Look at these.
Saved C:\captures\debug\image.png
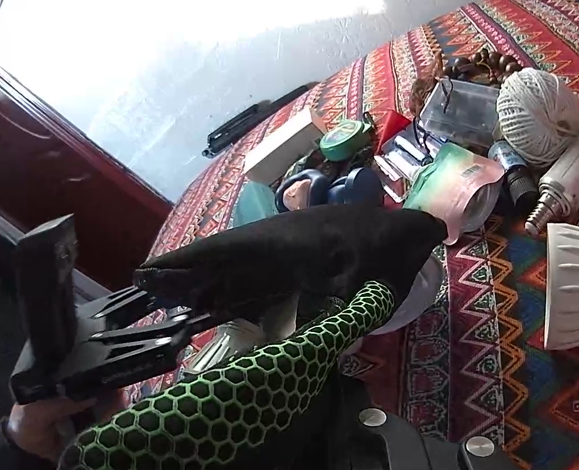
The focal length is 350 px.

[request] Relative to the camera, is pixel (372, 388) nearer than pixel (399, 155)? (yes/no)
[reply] yes
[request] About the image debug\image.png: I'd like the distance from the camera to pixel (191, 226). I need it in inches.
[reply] 23.1 in
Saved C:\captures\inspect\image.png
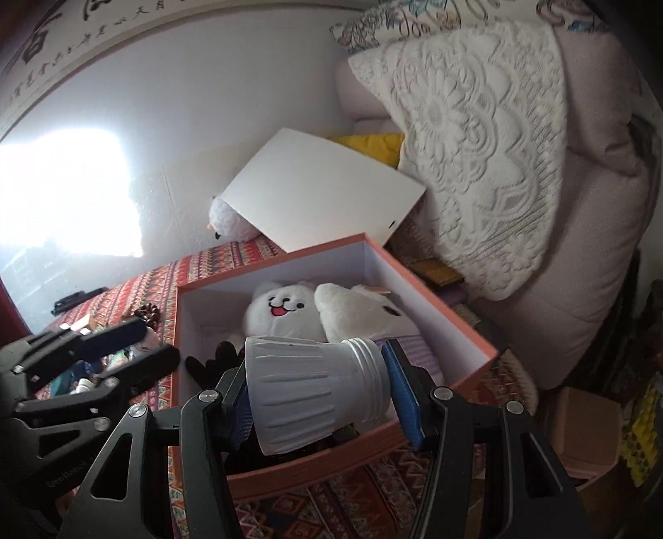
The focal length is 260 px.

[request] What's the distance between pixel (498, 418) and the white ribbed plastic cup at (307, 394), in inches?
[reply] 2.8 in
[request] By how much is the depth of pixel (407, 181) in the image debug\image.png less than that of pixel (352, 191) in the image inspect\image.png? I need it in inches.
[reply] 11.0 in
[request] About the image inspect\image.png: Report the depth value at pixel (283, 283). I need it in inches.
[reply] 16.7 in
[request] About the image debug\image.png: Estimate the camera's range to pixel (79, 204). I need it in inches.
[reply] 54.3 in
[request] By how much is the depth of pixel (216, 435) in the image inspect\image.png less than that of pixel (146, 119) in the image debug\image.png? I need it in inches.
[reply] 31.0 in
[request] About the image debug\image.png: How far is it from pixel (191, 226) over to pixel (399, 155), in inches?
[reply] 15.4 in
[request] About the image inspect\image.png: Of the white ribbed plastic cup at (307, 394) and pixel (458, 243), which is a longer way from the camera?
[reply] pixel (458, 243)
